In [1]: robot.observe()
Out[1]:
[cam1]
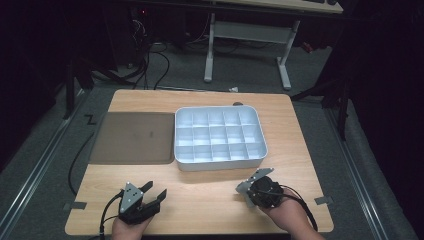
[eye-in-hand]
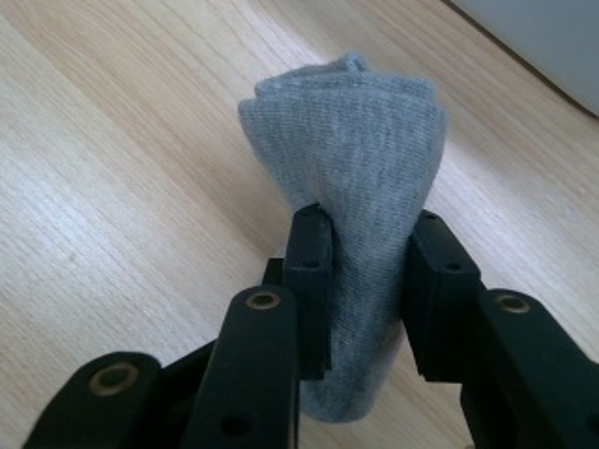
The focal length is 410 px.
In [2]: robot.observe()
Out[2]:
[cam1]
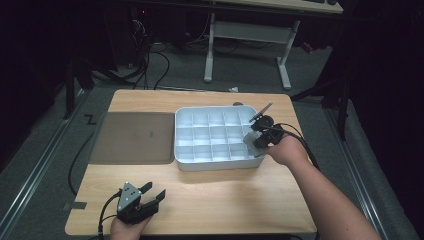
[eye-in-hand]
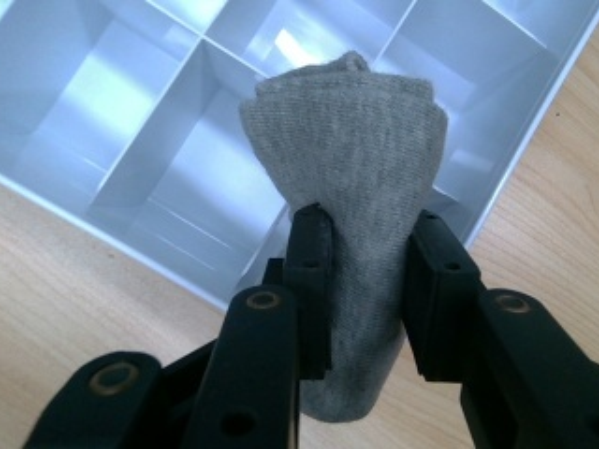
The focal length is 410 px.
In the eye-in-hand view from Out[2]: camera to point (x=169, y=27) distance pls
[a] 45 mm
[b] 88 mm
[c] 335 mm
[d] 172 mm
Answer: [d] 172 mm
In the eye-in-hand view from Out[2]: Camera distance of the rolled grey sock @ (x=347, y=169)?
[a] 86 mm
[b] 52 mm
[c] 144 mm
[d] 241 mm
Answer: [a] 86 mm
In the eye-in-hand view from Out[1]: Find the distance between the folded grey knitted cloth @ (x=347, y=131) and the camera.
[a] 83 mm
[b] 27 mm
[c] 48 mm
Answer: [a] 83 mm
